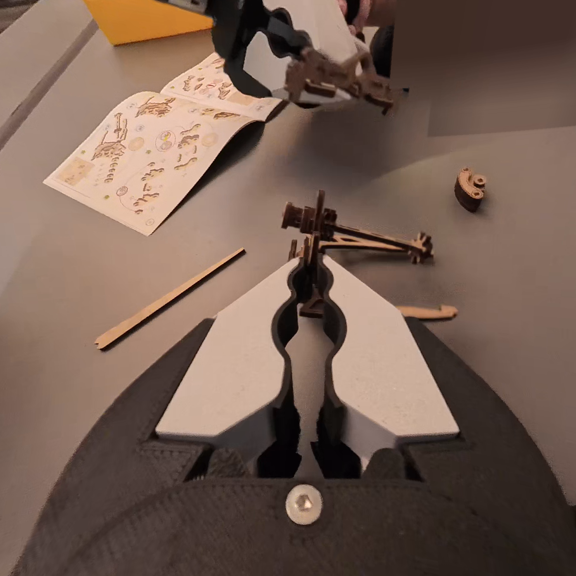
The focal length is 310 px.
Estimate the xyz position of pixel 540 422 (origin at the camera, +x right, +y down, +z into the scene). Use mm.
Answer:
(116, 61, 133)

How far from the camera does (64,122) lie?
0.352 meters

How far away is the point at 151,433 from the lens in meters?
0.068

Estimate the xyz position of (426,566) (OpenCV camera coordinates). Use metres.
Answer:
(0.020, 0.039, 0.042)

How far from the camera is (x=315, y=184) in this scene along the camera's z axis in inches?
9.43

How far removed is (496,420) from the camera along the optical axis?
0.063m

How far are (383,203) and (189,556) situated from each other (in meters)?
0.214

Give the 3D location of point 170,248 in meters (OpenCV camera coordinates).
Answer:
(-0.082, -0.029, 0.231)

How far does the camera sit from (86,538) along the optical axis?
2.09 inches

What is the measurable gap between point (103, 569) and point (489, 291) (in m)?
0.192

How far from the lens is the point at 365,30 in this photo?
352mm

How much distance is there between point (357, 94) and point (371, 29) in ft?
0.984

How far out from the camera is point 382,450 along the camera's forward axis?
0.194 feet

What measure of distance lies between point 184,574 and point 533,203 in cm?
25.1

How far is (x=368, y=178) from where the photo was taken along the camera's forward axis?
23.3 cm

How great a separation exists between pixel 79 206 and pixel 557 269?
0.347 metres

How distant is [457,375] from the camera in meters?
0.073
